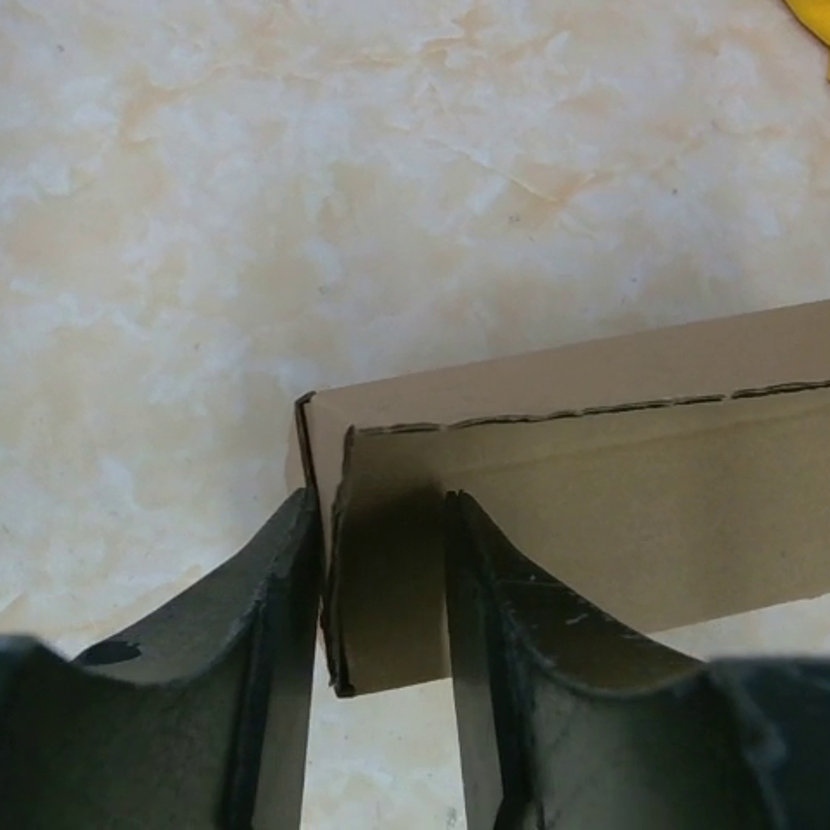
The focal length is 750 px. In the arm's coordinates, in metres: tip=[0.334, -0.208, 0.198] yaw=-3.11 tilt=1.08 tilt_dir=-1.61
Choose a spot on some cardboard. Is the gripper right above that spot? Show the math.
Cardboard: at (746, 462)
Going straight down, the gripper lands at: (383, 512)
Gap right in the image ~ 0.074 m
Gap up in the image ~ 0.011 m
Image right, in the arm's axes = (cos(yaw), sin(yaw)) = (cos(-3.11), sin(-3.11)) = (-1.000, -0.032)
Image up, in the arm's axes = (-sin(yaw), cos(yaw)) = (0.032, -1.000)
Move = gap right * image right + gap up * image up = 0.074 * (-1.000, -0.032) + 0.011 * (0.032, -1.000) = (-0.074, -0.013) m
Goal = tip + move = (0.334, -0.208) + (-0.074, -0.013) = (0.260, -0.221) m
Distance to move = sqrt((-0.074)**2 + (-0.013)**2) = 0.075 m
Lined up (within 0.02 m)? 0.075 >= 0.02, so no
